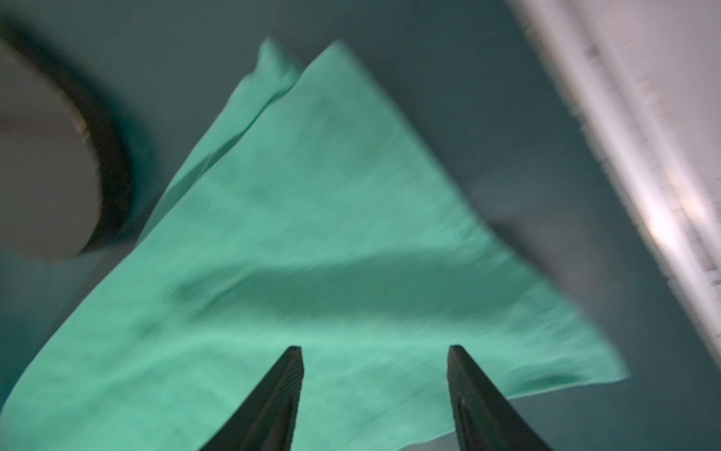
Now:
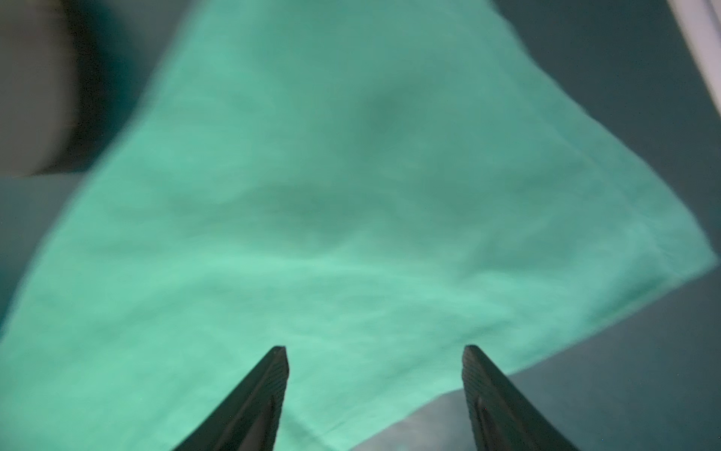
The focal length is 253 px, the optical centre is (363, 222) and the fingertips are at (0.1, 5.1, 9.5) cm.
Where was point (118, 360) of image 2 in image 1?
[127, 418]
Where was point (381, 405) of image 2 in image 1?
[357, 448]
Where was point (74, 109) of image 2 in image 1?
[100, 211]
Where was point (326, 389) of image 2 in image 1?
[310, 437]
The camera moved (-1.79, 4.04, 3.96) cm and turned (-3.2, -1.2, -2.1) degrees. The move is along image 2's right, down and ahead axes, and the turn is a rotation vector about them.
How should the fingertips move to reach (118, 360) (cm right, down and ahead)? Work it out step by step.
In image 1: (127, 418)
Lens distortion: small, but non-square pixels can throw off triangulation
Estimated depth ≈ 19.7 cm
Right of the camera ≈ -19.2 cm
Down from the camera ≈ 10.1 cm
From the fingertips = (right, down, depth) − fingertips = (-19.2, 10.1, 19.7) − (0.1, 5.1, 9.5) = (-19.3, 5.0, 10.2) cm
Between the fingers? no
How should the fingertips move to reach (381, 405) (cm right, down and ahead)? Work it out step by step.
In image 1: (357, 448)
Lens distortion: small
Without the rotation = (357, 448) rotated by (3.2, 1.2, 2.1) degrees = (355, 423)
Shift in x = 355 − 381 = -26 px
Pixels from centre = 355 − 363 = -8 px
Depth = (focal length × move right − pixels from centre × move ahead) / shift = (253 × (-1.79) − (-8) × 3.96) / (-26) = (-452.87 − (-31.68)) / (-26) = -421.19 / (-26) = 16.2 cm
Right of the camera ≈ 1.2 cm
Down from the camera ≈ 11.0 cm
From the fingertips = (right, down, depth) − fingertips = (1.2, 11.0, 16.2) − (0.1, 5.1, 9.5) = (1.1, 5.9, 6.7) cm
Between the fingers? no
